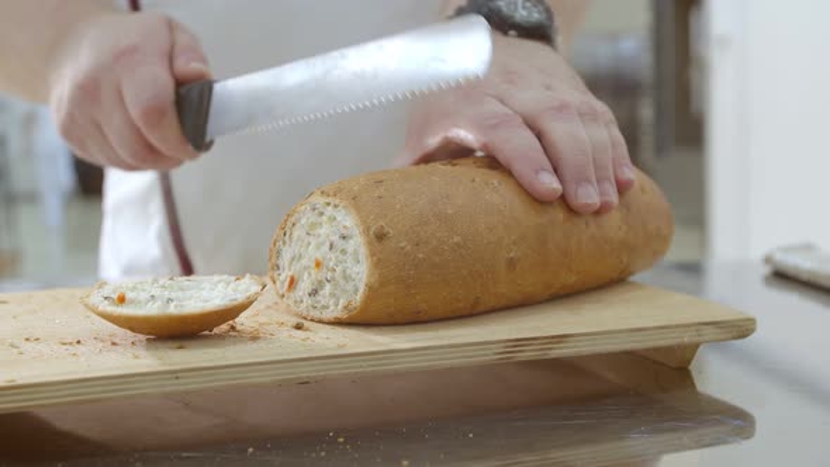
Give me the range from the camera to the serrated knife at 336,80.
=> Maybe 33.4in.
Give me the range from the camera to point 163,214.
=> Maybe 45.5in.
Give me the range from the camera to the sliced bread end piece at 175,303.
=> Maybe 29.5in.
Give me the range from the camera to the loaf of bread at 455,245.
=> Maybe 31.7in.
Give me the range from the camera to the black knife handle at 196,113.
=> Maybe 35.5in.
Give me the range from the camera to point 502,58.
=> Maybe 34.9in.
